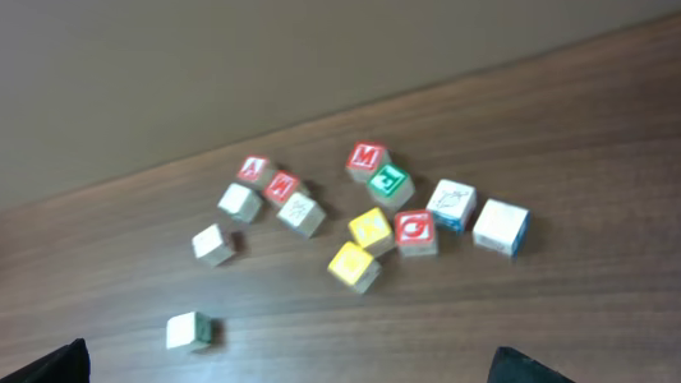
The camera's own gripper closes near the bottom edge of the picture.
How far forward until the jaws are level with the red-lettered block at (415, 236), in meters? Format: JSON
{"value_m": 0.238}
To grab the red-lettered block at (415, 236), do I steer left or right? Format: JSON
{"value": "right"}
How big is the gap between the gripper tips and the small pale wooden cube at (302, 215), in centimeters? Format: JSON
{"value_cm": 31.4}
